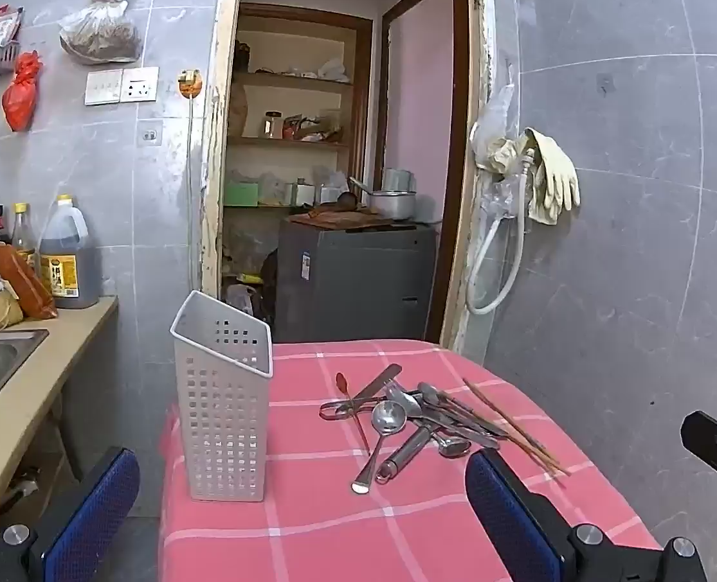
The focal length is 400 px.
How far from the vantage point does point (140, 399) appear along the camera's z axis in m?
0.887

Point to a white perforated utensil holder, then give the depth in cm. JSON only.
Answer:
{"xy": [222, 403], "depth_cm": 28.0}

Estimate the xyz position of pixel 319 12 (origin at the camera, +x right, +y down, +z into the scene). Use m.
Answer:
(-0.153, -1.614, 1.859)

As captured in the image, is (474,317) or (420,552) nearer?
(420,552)

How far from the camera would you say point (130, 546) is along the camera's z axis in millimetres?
852

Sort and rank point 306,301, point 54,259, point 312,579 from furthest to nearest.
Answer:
1. point 306,301
2. point 54,259
3. point 312,579

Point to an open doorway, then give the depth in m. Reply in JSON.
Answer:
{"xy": [342, 146], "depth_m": 2.218}

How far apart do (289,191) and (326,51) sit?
3.051 ft

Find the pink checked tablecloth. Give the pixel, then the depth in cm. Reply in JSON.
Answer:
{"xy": [342, 563], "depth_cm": 25.2}

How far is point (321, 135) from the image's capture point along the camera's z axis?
215.8 centimetres

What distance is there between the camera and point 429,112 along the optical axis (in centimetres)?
158.9

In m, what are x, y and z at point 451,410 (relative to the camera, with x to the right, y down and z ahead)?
(0.129, 0.158, 0.512)

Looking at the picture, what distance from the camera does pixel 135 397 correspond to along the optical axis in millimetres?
881

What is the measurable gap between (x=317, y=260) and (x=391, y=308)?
0.357 meters

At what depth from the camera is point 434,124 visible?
1.554 metres

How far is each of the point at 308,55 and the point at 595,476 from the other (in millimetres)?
2385

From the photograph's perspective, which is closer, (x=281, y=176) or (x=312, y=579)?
(x=312, y=579)

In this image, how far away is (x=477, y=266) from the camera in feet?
3.230

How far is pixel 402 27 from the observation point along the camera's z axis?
5.647 feet

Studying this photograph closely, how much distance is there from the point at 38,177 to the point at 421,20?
1699 millimetres
